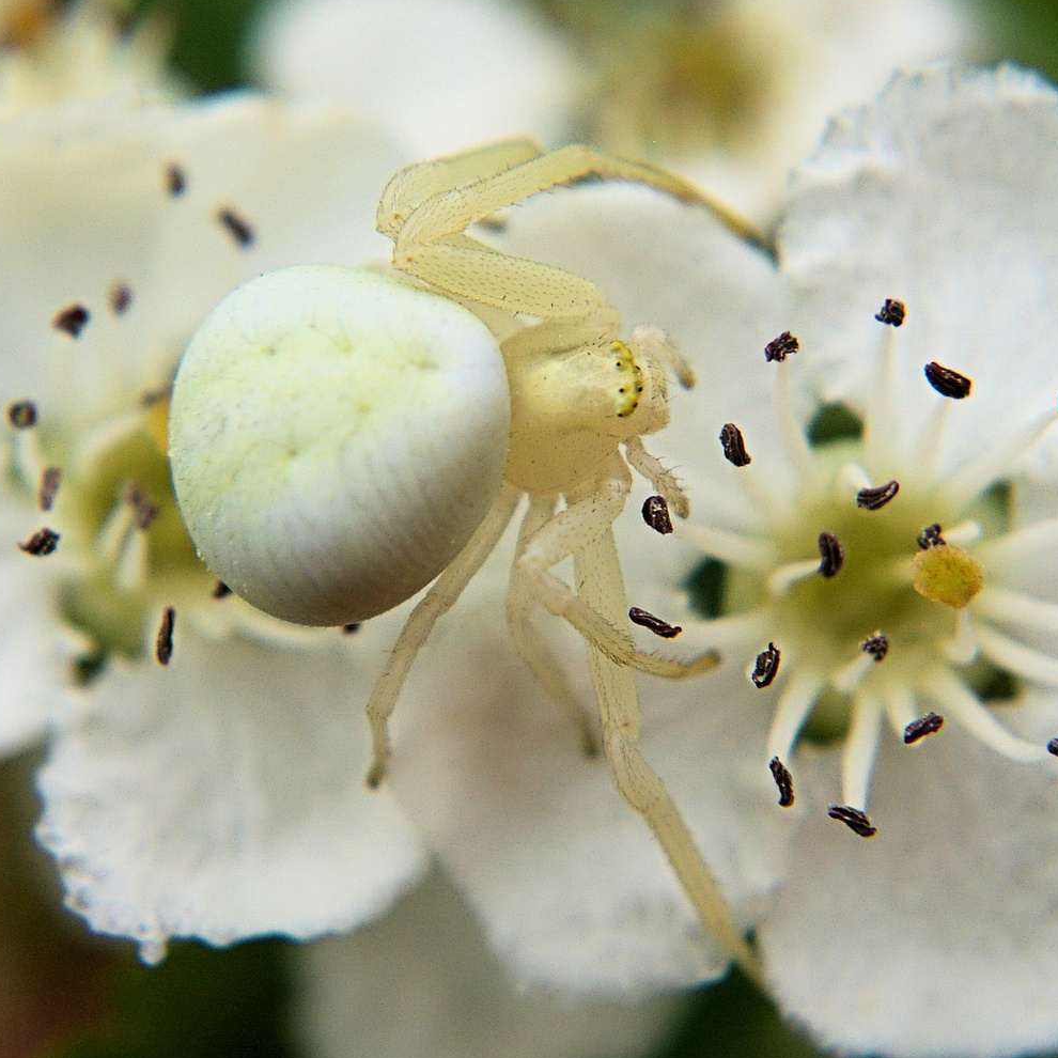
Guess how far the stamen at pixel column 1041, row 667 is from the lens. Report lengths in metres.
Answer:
Its depth is about 0.038m.
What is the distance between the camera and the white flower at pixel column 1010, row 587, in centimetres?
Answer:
Looks like 3.9cm.
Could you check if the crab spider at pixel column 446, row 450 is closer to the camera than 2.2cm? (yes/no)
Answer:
no
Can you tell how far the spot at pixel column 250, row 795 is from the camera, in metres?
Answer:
Roughly 0.039m.
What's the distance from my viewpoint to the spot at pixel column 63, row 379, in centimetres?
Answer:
4.1cm, roughly.
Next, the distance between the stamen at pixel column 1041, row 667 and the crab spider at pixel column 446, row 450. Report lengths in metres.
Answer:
They're about 0.010m apart.
